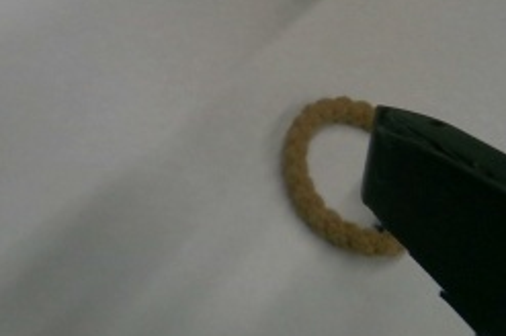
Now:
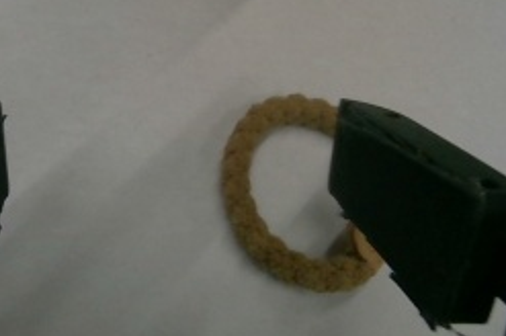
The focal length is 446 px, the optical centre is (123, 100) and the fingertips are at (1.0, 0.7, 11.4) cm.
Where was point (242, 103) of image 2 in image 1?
[297, 103]
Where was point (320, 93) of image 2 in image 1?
[362, 96]
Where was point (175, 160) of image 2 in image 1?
[241, 149]
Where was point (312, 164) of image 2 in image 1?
[358, 155]
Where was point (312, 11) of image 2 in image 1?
[351, 29]
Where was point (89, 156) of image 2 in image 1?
[150, 153]
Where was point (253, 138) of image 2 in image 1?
[308, 130]
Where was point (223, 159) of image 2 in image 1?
[283, 148]
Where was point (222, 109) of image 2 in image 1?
[278, 108]
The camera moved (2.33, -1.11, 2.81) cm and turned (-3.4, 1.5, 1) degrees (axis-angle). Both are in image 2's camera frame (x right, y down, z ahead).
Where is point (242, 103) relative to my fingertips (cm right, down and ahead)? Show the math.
In image 1: (297, 103)
Lens distortion: small
With the camera's turn undone = (297, 103) rotated by (3.4, -1.5, -1) degrees = (284, 74)
Parallax in x = 284 - 242 = 42 px
Pixels from centre = 284 - 123 = 161 px
Depth = (focal length × move right - pixels from centre × move ahead) / parallax = (446 × 2.33 - 161 × 2.81) / 42 = (1039.18 - 452.41) / 42 = 586.77 / 42 = 14.0 cm
Right of the camera = (x - centre x) × depth / focal length = (242 - 123) × 14.0 / 446 = 3.7 cm
Down from the camera = (y - centre y) × depth / focal length = (103 - 100) × 14.0 / 446 = 0.1 cm
From the fingertips = (right, down, depth) - fingertips = (3.7, 0.1, 14.0) - (1.0, 0.7, 11.4) = (2.7, -0.6, 2.6) cm
Between the fingers? no
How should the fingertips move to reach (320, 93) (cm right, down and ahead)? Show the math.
In image 1: (362, 96)
Lens distortion: small
With the camera's turn undone = (362, 96) rotated by (3.4, -1.5, -1) degrees = (347, 66)
Parallax in x = 347 - 320 = 27 px
Pixels from centre = 347 - 123 = 224 px
Depth = (focal length × move right - pixels from centre × move ahead) / parallax = (446 × 2.33 - 224 × 2.81) / 27 = (1039.18 - 629.44) / 27 = 409.74 / 27 = 15.2 cm
Right of the camera = (x - centre x) × depth / focal length = (320 - 123) × 15.2 / 446 = 6.7 cm
Down from the camera = (y - centre y) × depth / focal length = (93 - 100) × 15.2 / 446 = -0.2 cm
From the fingertips = (right, down, depth) - fingertips = (6.7, -0.2, 15.2) - (1.0, 0.7, 11.4) = (5.7, -0.9, 3.8) cm
Between the fingers? no
